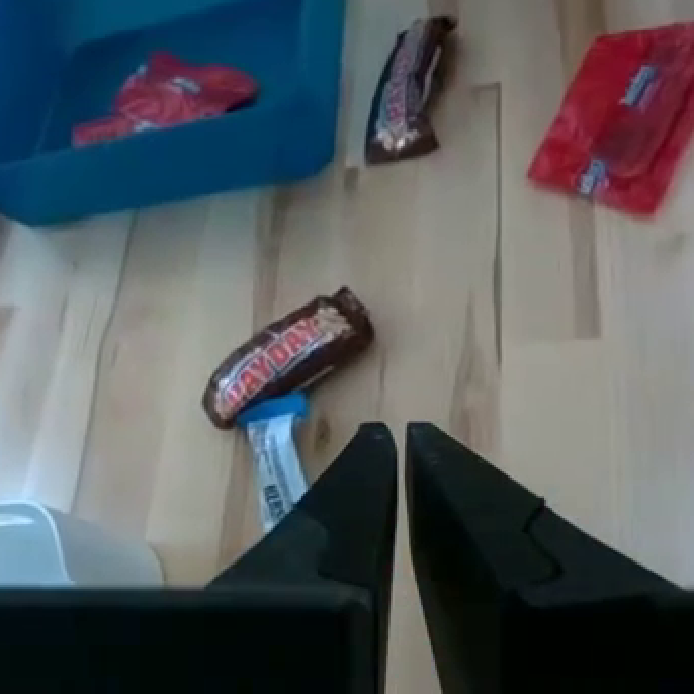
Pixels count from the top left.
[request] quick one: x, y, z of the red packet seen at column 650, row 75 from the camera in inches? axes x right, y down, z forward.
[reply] 6.0, -5.0, 12.5
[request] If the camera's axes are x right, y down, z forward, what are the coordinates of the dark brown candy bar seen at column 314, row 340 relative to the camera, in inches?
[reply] -0.5, 0.1, 12.2
